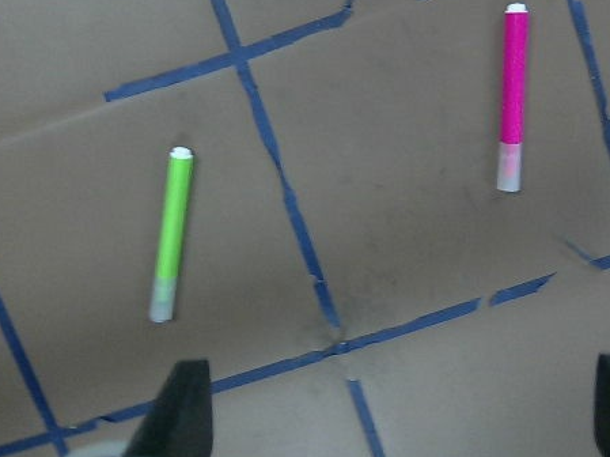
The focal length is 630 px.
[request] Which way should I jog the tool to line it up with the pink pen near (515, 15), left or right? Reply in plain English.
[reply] From what I can see, right.
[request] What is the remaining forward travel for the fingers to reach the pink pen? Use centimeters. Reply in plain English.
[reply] About 28.8 centimetres.
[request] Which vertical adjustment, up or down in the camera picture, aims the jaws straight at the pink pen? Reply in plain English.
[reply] In the picture, up.
